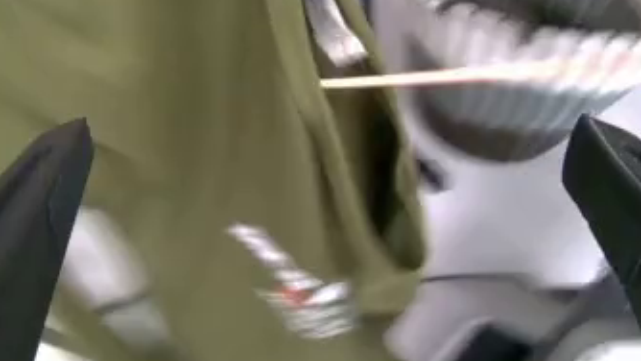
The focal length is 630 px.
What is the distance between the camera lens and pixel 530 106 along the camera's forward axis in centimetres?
108.0

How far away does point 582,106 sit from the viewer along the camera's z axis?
3.469 ft

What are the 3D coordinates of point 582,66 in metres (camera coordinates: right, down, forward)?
(0.388, -0.170, 0.945)

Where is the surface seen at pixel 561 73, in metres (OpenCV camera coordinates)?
(0.364, -0.162, 0.964)

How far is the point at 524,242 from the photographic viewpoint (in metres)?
1.256

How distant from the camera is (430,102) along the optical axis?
1.218 meters

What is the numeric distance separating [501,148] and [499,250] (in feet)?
0.655

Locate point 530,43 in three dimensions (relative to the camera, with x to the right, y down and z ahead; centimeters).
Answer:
(30.2, -19.9, 91.4)

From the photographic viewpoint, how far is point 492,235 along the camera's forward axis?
1.268 m

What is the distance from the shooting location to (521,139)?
1205 mm

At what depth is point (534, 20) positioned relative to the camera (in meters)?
1.316

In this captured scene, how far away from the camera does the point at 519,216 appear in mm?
1279

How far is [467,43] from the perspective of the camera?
974 millimetres
